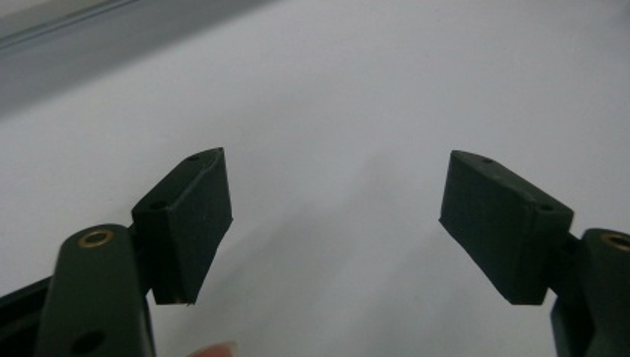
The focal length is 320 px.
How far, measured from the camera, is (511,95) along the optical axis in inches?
7.13

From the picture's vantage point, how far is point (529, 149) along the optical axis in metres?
0.164

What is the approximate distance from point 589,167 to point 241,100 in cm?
18.0

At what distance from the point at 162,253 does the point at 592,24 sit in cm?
29.5

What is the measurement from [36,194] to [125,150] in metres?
0.037

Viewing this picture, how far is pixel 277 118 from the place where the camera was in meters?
0.159

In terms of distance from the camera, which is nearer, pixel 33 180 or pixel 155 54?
pixel 33 180

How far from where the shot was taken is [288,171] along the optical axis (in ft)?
0.477

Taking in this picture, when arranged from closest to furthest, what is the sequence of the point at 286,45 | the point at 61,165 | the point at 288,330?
1. the point at 288,330
2. the point at 61,165
3. the point at 286,45

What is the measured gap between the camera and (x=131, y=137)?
0.146m

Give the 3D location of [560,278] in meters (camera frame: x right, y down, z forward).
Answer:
(0.053, 0.022, 0.069)

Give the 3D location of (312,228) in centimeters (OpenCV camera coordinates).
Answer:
(-0.1, 2.0, 13.4)

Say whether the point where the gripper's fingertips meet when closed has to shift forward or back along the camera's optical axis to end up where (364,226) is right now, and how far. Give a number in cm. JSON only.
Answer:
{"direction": "forward", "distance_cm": 2.8}

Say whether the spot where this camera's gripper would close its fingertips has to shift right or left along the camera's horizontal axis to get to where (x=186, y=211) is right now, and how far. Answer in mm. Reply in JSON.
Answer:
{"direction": "left", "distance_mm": 35}

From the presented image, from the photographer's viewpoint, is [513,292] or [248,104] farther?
[248,104]

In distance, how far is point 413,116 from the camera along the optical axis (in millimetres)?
167

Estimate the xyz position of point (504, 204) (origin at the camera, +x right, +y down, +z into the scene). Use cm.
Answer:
(4.6, 0.6, 7.8)

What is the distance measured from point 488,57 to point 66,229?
23.3cm

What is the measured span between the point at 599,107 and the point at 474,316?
15.1cm

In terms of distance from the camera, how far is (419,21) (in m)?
0.204

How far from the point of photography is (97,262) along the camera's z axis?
63mm

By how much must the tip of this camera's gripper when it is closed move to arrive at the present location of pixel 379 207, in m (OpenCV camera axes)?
(0.023, 0.017, 0.033)

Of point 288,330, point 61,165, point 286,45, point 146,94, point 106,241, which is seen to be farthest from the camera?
point 286,45

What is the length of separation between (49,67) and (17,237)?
89 mm

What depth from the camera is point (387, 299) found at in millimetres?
122

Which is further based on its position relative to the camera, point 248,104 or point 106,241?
point 248,104

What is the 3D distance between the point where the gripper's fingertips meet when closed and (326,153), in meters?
0.044
